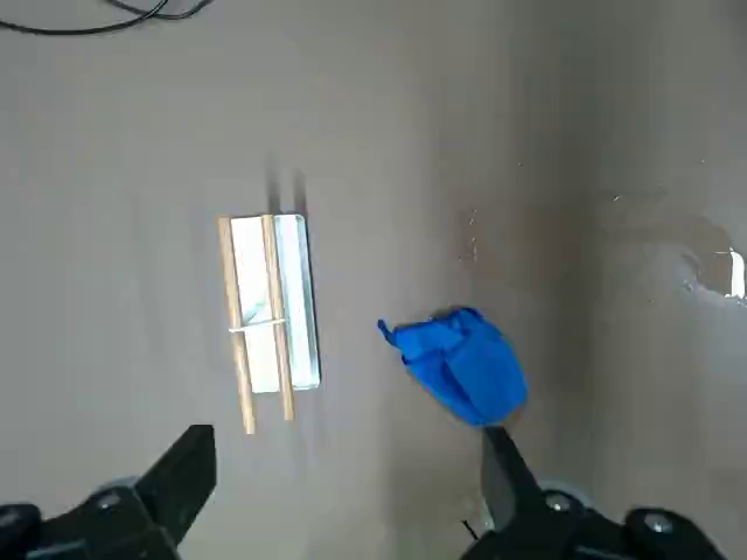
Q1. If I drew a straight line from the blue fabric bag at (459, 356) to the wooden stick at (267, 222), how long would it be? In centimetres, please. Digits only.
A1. 30.2

